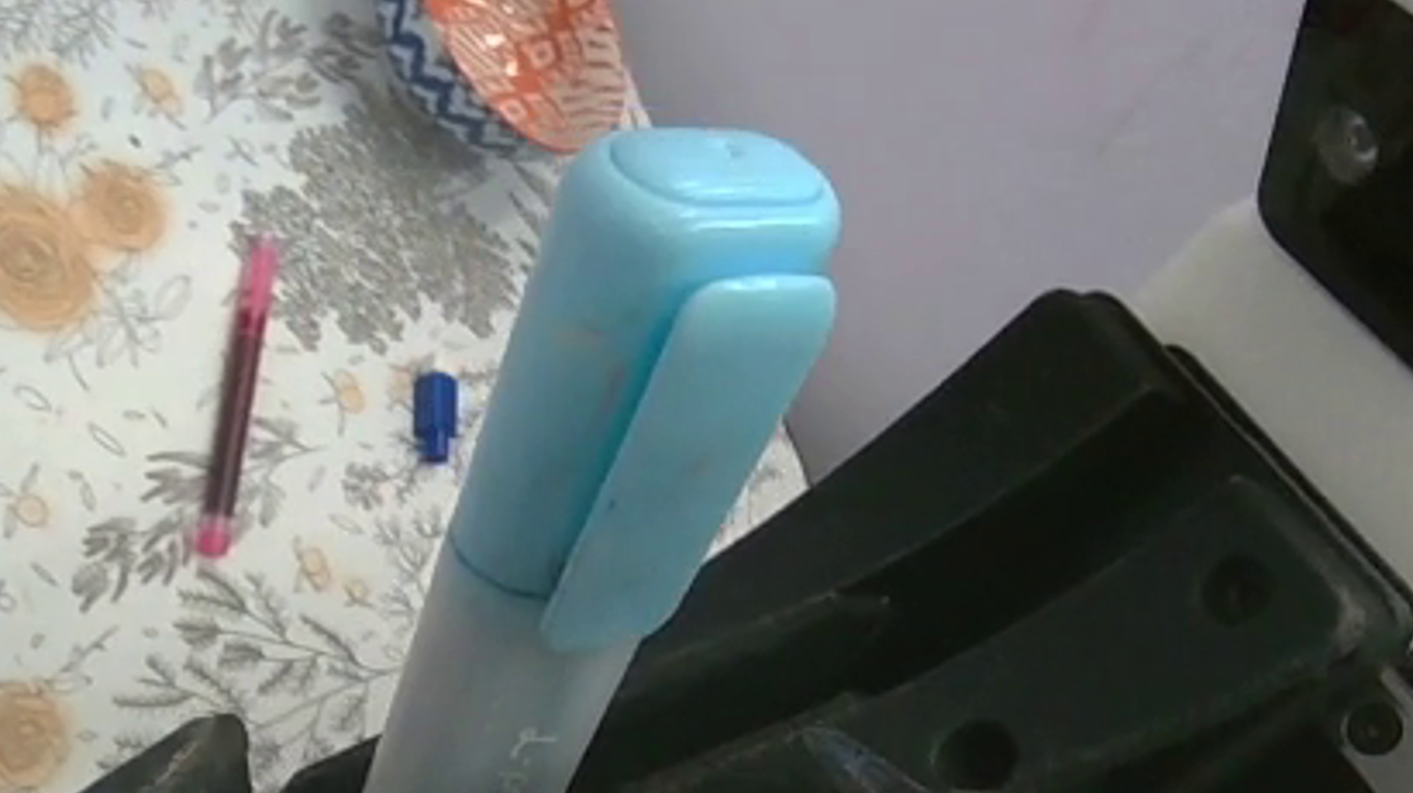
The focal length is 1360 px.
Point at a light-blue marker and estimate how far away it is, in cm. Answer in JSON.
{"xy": [673, 322], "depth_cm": 9.8}
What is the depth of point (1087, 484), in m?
0.167
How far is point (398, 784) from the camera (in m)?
0.144
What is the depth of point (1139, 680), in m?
0.148
